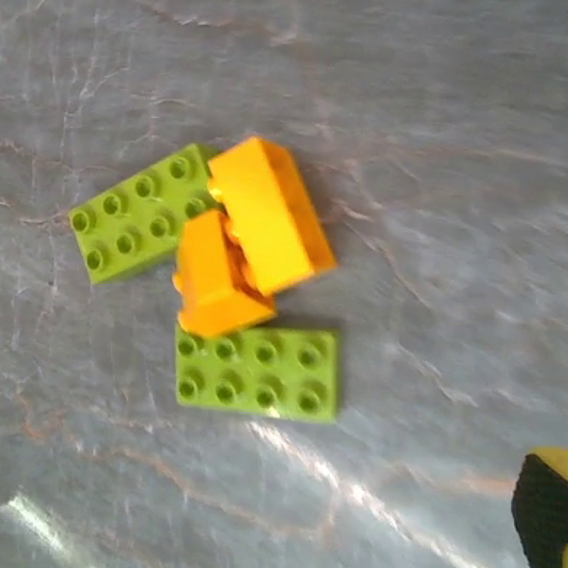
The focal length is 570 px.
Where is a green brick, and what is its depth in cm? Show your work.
Pixel: (265, 372)
Edges: (253, 413), (259, 327)
Span in pixels = sqrt((259 - 253)**2 + (413 - 327)**2) = 86 px
Real span ~ 3.2 cm
Distance from the camera = focal length * real span / span in pixels = 570 * 3.2 / 86 = 21.2 cm
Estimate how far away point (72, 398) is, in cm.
25.7
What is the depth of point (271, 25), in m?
0.213
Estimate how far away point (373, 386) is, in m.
0.203
